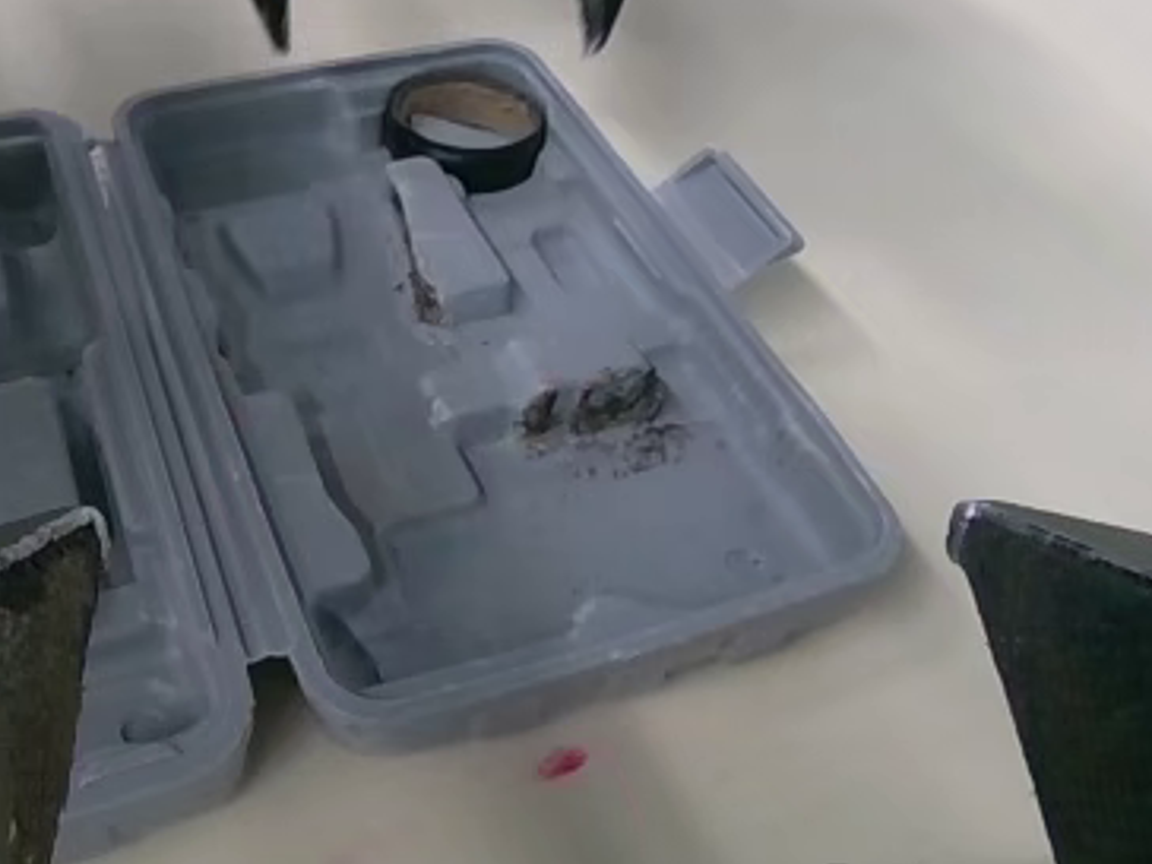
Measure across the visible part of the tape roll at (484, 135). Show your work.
Physical size: about 4.5 cm
Endpoints: (394, 92), (537, 161)
Apparent size = sqrt((537 - 394)^2 + (161 - 92)^2) = 159 px
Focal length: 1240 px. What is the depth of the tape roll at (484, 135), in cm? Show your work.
Depth = focal length * physical size / apparent size = 1240 * 4.5 / 159 = 35.1 cm
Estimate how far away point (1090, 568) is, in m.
0.08
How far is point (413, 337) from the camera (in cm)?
29.5
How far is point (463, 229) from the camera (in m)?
0.31
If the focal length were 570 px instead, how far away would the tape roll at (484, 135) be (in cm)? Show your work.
Depth = focal length * physical size / apparent size = 570 * 4.5 / 159 = 16.1 cm
